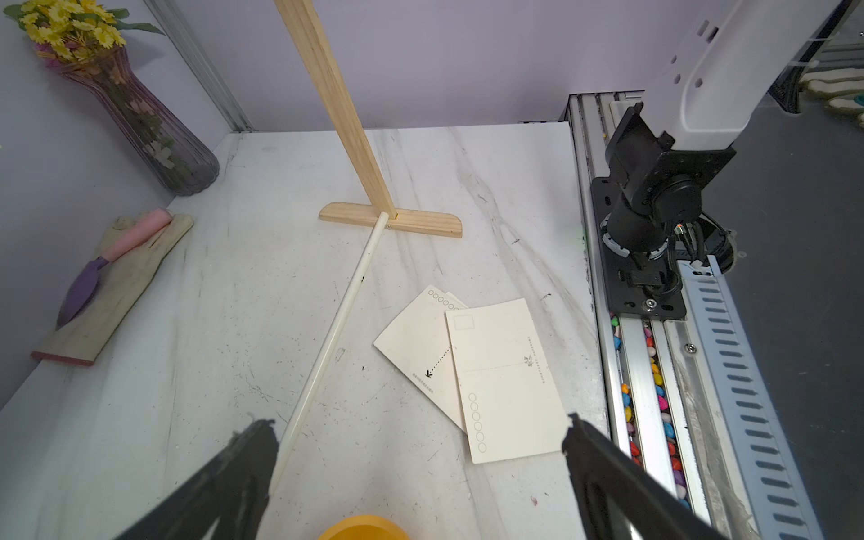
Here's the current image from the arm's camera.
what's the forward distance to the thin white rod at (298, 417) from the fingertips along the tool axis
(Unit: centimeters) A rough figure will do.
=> 15 centimeters
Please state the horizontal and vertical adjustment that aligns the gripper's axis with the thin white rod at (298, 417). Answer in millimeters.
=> 127 millimeters to the left and 177 millimeters down
